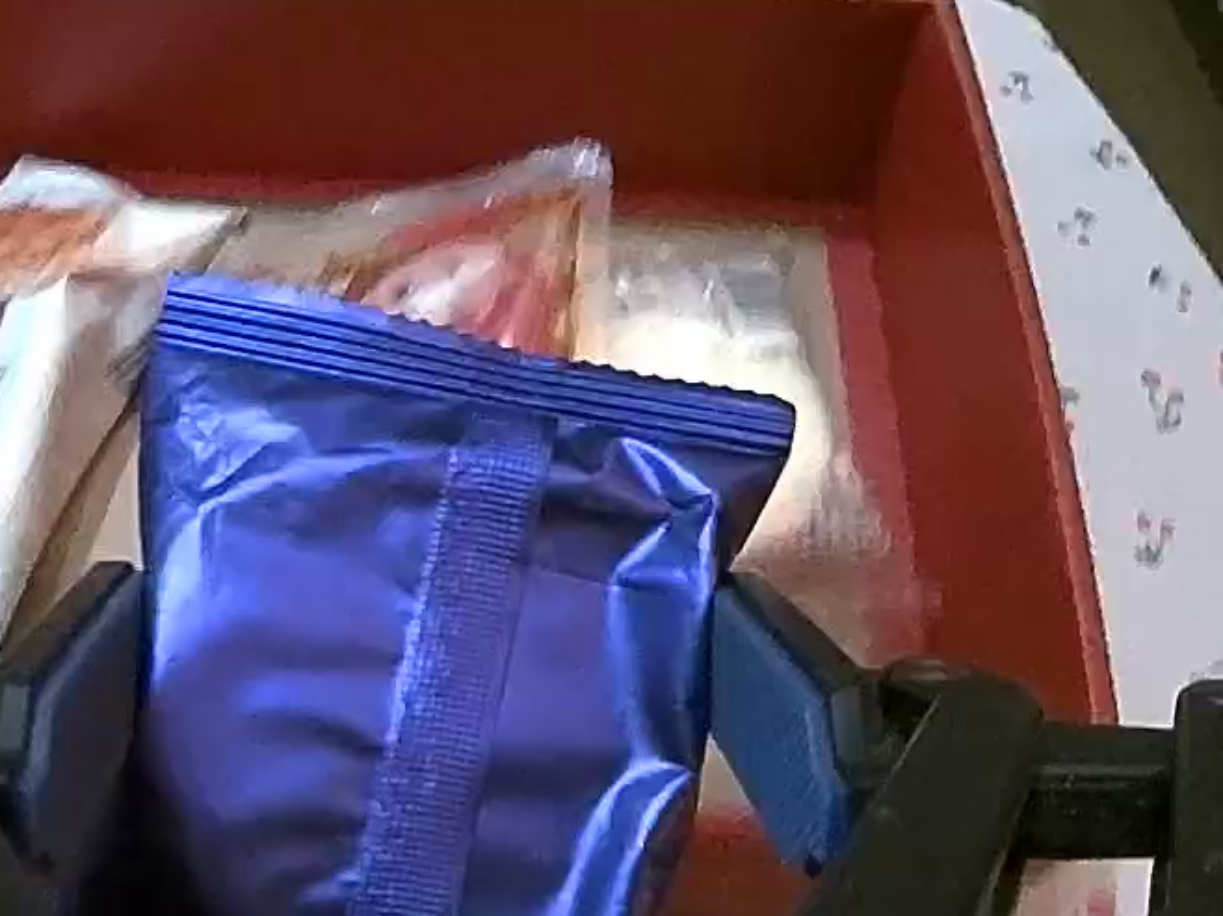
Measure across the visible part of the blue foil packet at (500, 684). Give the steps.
Physical size ≈ 5.7 cm
Opposite edges: (154, 606), (705, 731)
Size in the image = √((705 − 154)² + (731 − 606)²) = 565 px
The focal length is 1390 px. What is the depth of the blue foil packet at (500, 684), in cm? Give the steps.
Distance from the camera = focal length × physical size / size in the image = 1390 × 5.7 / 565 = 14.0 cm
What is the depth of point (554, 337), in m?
0.251
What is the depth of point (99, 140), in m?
0.335
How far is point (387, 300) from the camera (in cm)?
26.1
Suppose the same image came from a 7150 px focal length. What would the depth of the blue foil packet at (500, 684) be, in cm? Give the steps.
Distance from the camera = focal length × physical size / size in the image = 7150 × 5.7 / 565 = 72.1 cm
